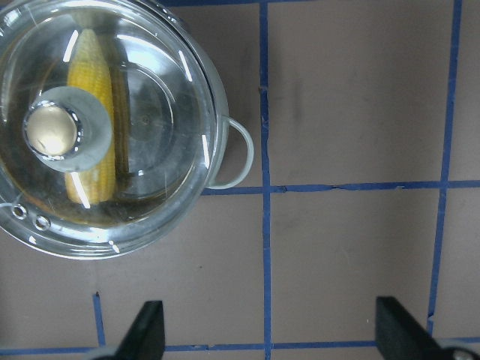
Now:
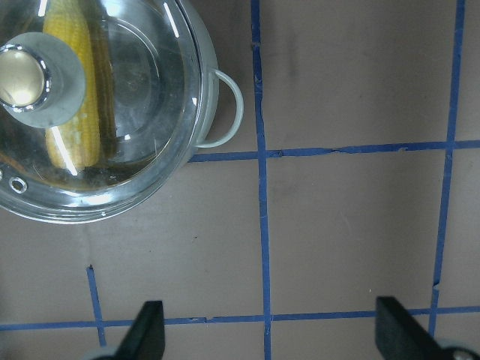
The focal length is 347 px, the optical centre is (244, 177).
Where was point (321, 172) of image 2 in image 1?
[322, 208]
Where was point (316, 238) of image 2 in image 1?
[316, 269]
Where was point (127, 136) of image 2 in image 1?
[140, 172]
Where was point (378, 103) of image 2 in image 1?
[376, 144]
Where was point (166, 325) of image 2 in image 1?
[169, 351]
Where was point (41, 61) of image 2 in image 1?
[73, 114]
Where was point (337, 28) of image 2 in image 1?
[339, 75]
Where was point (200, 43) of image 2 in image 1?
[216, 95]
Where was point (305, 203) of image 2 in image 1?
[307, 236]
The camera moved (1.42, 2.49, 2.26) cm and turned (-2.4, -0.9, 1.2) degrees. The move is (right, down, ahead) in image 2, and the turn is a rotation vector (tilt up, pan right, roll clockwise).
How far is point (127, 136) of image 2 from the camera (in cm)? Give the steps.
Same point in image 1: (140, 172)
Lens distortion: small
Without the rotation = (140, 172) rotated by (2.4, 0.9, -1.2) degrees = (146, 160)
Disparity in y = 160 - 136 = 24 px
Pixels from centre = 160 - 177 = -17 px
Depth = (focal length * move down - pixels from centre * move ahead) / disparity = (347 * 2.49 - (-17) * 2.26) / 24 = (864.03 - (-38.42)) / 24 = 902.45 / 24 = 37.6 cm
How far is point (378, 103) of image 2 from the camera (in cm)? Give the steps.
Same point in image 1: (376, 144)
Lens distortion: small
Without the rotation = (376, 144) rotated by (2.4, 0.9, -1.2) degrees = (382, 126)
Disparity in y = 126 - 103 = 23 px
Pixels from centre = 126 - 177 = -51 px
Depth = (focal length * move down - pixels from centre * move ahead) / disparity = (347 * 2.49 - (-51) * 2.26) / 23 = (864.03 - (-115.26)) / 23 = 979.29 / 23 = 42.6 cm
